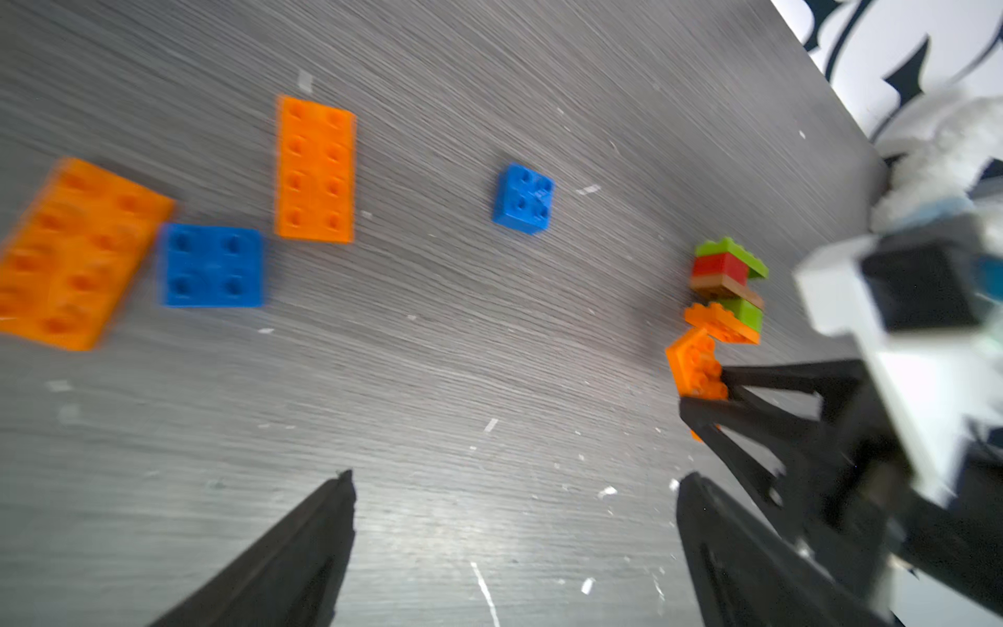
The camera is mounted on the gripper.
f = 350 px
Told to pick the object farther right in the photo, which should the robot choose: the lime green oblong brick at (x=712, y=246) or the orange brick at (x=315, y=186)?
The lime green oblong brick
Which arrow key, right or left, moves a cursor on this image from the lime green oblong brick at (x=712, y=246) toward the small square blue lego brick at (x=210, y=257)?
Left
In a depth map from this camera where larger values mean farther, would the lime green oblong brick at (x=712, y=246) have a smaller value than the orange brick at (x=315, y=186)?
No
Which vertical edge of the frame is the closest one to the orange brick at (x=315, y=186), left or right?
Left
